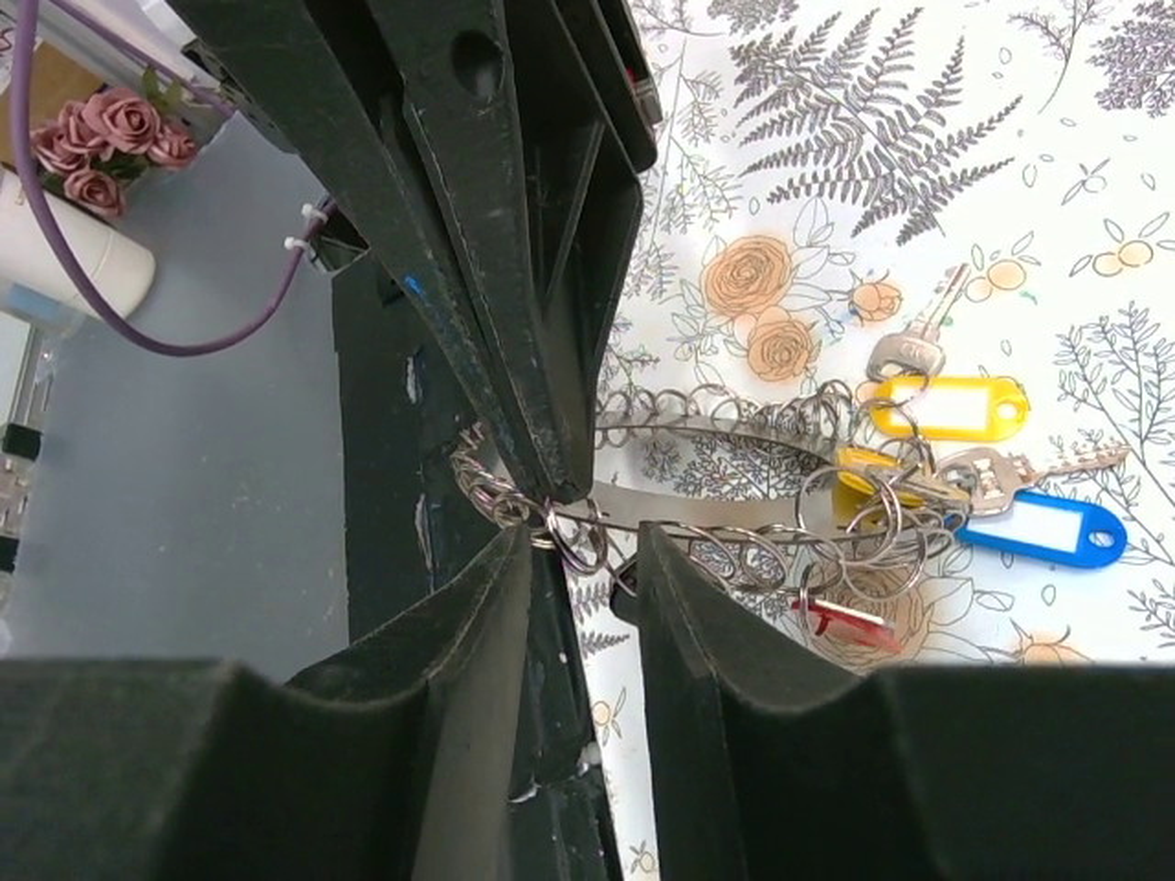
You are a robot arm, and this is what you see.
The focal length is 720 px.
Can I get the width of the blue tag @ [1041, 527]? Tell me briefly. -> The blue tag @ [1041, 527] measures 0.019 m across.
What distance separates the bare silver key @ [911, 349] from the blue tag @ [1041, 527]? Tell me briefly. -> The Euclidean distance from the bare silver key @ [911, 349] to the blue tag @ [1041, 527] measures 0.076 m.
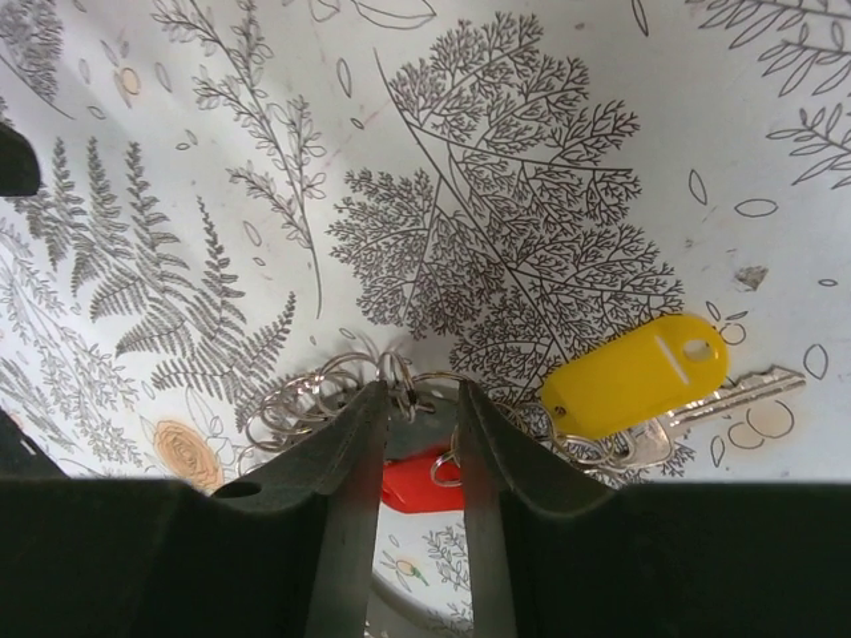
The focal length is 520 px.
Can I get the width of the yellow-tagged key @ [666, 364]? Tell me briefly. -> The yellow-tagged key @ [666, 364] measures 0.022 m across.
